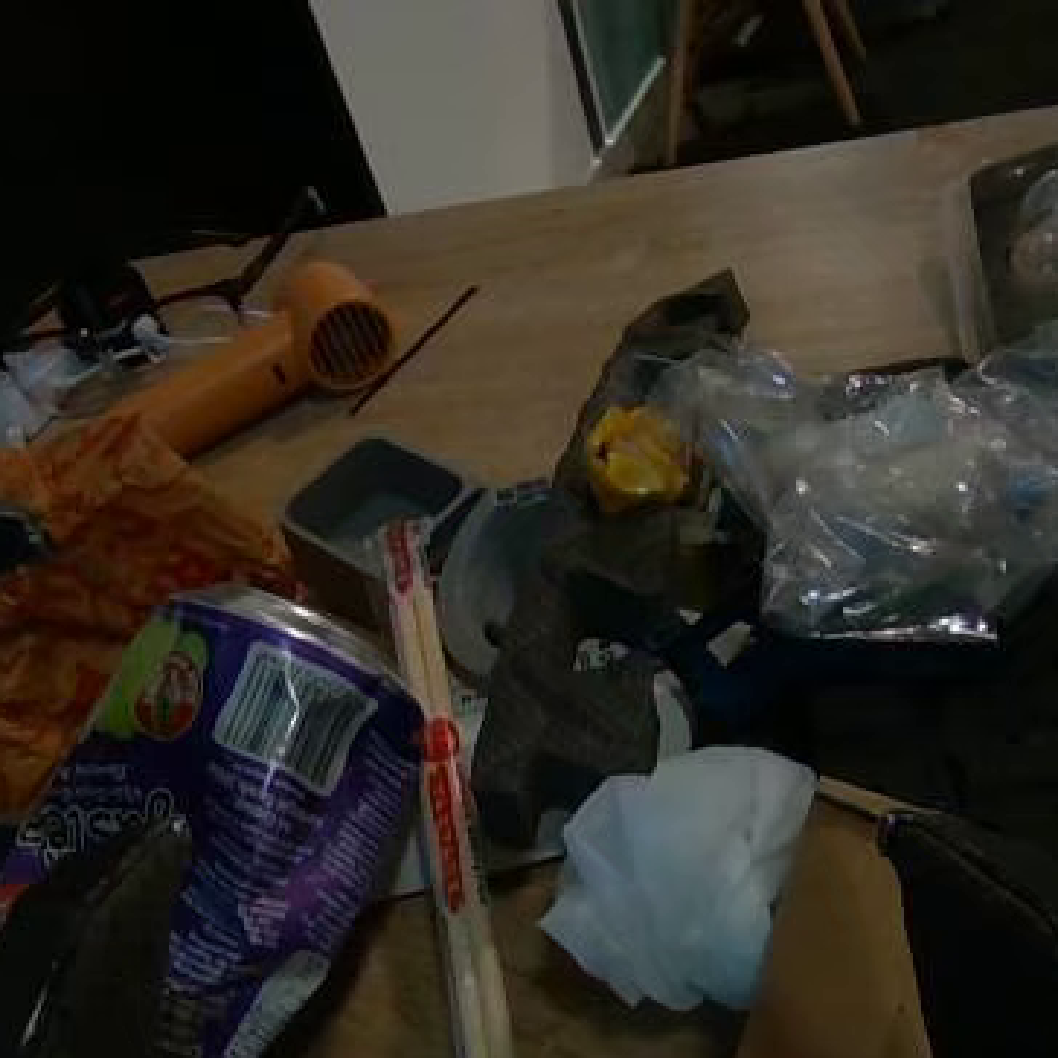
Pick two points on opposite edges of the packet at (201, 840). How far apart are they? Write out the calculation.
Real size ≈ 6.5 cm
Endpoints: (68, 759), (349, 929)
Apparent size = √((349 - 68)² + (929 - 759)²) = 328 px
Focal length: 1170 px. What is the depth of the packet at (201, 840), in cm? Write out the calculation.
Depth = focal length · real size / apparent size = 1170 · 6.5 / 328 = 23.2 cm
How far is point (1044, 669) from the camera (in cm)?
20.4
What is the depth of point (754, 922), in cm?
18.5
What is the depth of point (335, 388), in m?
0.450
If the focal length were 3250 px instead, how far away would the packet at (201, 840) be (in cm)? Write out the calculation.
Depth = focal length · real size / apparent size = 3250 · 6.5 / 328 = 64.4 cm
